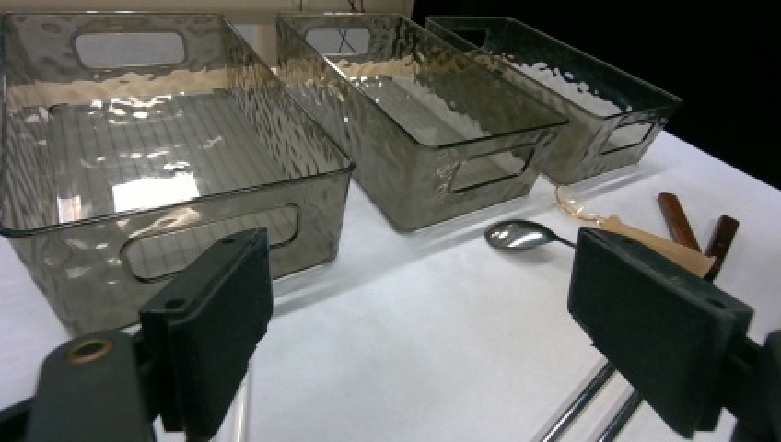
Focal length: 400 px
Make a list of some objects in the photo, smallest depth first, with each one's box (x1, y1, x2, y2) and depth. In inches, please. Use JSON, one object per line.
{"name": "metal rod", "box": [230, 370, 251, 442], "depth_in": 7.7}
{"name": "metal rod", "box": [540, 361, 615, 442], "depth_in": 9.5}
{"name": "metal spoon", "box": [484, 219, 575, 250], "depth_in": 12.3}
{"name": "clear gray plastic bin", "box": [0, 13, 354, 333], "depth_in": 12.6}
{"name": "clear gray plastic bin", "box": [425, 17, 680, 184], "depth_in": 13.7}
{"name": "brown wooden chopstick", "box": [658, 192, 700, 252], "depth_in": 14.1}
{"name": "clear gray plastic bin", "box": [276, 13, 567, 232], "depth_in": 16.4}

